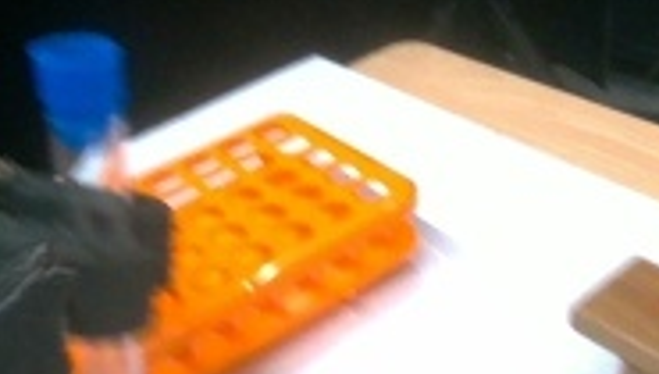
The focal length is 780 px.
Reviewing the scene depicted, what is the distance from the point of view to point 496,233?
409 millimetres

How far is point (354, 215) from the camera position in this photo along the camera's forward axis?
0.36 m

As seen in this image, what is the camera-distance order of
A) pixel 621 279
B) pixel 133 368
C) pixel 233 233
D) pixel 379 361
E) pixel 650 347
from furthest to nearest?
pixel 233 233 > pixel 379 361 > pixel 621 279 > pixel 650 347 > pixel 133 368

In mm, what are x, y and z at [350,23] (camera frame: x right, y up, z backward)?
(44, 324, -1560)

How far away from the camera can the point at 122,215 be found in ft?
0.58

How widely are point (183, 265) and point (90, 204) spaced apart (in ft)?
0.59

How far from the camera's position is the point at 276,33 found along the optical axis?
1.40m

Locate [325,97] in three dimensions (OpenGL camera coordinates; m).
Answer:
(-0.002, 0.064, -0.571)

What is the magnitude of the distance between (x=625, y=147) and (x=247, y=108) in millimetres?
265

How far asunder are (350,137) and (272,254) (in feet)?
0.62

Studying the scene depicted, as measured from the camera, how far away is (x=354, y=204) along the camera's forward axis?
0.37 m

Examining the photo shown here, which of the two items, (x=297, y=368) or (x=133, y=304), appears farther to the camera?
(x=297, y=368)

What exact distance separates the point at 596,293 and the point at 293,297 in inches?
6.18

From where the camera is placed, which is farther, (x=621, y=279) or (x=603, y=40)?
(x=603, y=40)

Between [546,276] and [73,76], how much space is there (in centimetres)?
27.8

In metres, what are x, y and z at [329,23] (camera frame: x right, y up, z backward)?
(0.001, 0.313, -1.508)

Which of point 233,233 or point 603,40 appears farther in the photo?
point 603,40

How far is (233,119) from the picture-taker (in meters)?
0.56

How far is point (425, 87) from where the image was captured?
603 mm

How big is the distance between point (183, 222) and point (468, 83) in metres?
0.30

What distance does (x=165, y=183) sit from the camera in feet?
1.36

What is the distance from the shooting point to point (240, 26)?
1333 millimetres

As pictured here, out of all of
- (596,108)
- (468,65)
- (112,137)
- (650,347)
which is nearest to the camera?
(112,137)
